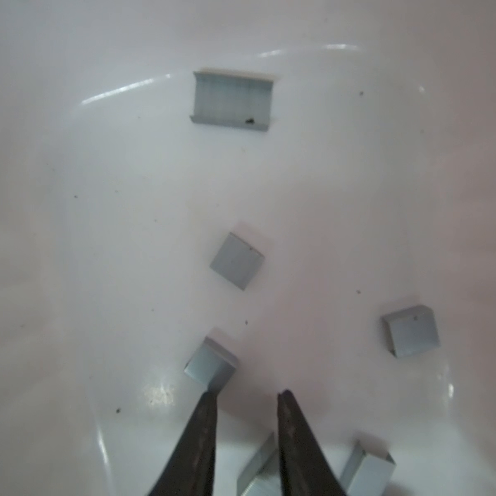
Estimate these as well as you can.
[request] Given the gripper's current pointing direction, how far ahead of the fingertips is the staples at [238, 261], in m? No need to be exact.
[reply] 0.02 metres from the fingertips.
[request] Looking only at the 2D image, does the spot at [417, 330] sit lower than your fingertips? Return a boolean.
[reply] False.
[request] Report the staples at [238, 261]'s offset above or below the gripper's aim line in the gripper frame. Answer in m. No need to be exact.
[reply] Go 0.04 metres up.
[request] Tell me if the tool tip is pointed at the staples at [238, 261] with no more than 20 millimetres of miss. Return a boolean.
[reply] False
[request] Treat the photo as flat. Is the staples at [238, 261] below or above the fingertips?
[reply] In the photo, the staples at [238, 261] is above the fingertips.
